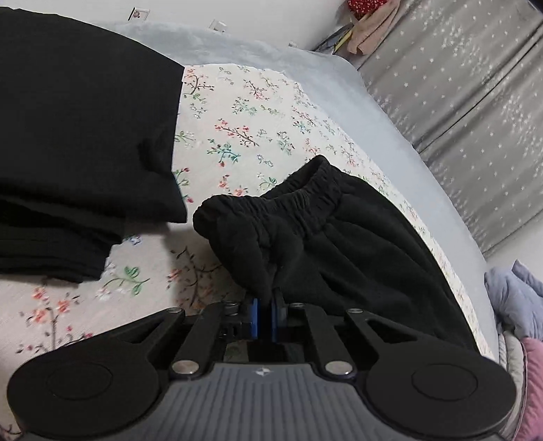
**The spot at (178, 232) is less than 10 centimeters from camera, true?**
No.

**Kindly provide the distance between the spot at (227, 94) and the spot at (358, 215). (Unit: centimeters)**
Approximately 25.1 centimeters.

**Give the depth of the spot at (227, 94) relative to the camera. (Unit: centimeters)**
Approximately 34.5 centimeters.

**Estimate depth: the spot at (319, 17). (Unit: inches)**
Approximately 61.1 inches.

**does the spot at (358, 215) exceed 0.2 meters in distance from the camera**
Yes.

